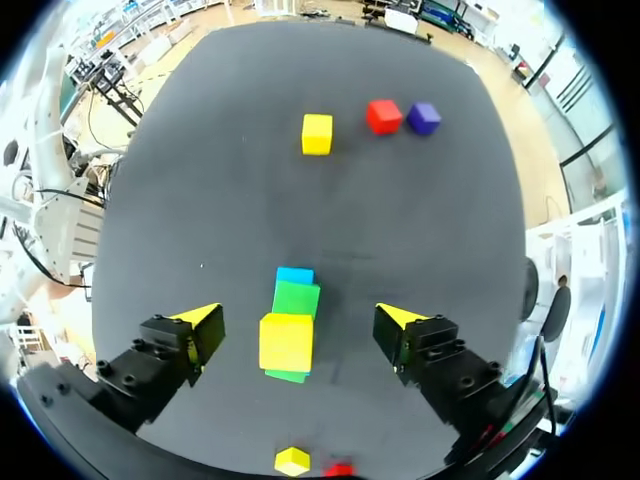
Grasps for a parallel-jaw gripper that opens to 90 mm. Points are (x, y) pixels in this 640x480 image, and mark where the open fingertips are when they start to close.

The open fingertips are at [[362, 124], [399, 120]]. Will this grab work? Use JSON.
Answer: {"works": true}

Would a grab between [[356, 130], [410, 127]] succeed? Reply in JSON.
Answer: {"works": true}

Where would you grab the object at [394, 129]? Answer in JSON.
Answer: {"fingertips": [[355, 106], [408, 136]]}

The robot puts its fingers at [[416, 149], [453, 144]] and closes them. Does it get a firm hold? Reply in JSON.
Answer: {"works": false, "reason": "misses"}

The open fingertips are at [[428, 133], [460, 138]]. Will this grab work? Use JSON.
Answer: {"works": false, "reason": "finger_hits_object"}

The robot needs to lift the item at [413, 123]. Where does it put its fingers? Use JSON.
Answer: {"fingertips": [[398, 103], [441, 144]]}

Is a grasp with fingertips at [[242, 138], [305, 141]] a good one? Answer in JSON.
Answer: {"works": false, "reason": "finger_hits_object"}

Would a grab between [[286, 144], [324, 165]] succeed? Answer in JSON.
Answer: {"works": false, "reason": "slips"}

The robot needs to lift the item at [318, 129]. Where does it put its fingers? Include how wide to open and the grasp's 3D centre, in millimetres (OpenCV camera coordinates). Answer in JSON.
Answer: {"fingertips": [[294, 137], [339, 142]], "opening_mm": 51, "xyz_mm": [13, -103, 219]}

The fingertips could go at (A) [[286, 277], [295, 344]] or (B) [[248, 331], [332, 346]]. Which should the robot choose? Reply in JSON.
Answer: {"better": "B", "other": "finger_hits_object"}

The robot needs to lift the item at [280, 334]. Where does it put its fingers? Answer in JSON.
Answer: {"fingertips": [[254, 330], [328, 333]]}

